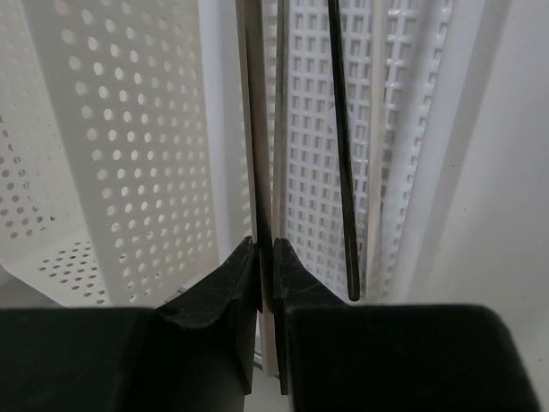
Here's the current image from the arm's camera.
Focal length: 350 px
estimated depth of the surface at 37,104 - 22.7 centimeters
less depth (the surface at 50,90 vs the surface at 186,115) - the surface at 50,90
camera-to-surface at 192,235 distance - 21.5 centimeters
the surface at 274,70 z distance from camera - 17.9 centimeters
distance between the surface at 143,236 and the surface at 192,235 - 3.8 centimeters
